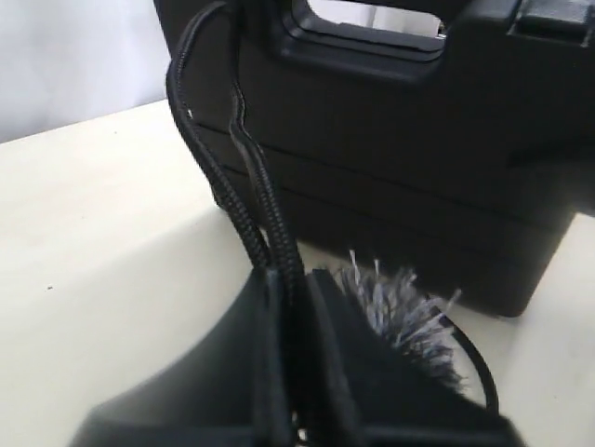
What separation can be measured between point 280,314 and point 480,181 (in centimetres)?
18.8

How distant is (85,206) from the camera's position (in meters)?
0.436

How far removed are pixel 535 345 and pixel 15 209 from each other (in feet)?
1.461

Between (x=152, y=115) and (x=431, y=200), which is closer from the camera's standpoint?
(x=431, y=200)

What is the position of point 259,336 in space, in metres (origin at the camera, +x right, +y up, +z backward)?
(-0.006, -0.023, -0.080)

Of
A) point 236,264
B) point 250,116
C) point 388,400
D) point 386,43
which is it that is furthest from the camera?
point 236,264

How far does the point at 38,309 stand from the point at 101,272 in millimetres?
49

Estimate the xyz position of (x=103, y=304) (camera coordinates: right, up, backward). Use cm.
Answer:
(-13.6, -7.2, -32.7)

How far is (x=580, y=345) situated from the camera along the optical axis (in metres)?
0.305

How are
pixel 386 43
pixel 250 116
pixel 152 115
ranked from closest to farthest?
pixel 386 43
pixel 250 116
pixel 152 115

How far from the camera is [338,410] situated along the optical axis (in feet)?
0.188

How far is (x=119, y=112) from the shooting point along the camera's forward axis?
63.5cm

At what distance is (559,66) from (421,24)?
95.3cm

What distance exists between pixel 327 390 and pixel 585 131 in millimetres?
188

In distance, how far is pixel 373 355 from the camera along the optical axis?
0.075 m

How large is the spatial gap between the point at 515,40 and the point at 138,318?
0.276m

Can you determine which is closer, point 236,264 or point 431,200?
point 431,200

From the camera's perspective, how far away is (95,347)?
296 mm

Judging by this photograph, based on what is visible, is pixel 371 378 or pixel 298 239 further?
pixel 298 239

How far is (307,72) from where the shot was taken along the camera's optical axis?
0.837ft

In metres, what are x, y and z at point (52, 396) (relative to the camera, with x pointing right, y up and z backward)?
(-0.140, -0.111, -0.266)

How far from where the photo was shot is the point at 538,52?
187mm

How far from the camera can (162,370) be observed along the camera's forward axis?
28.0 cm
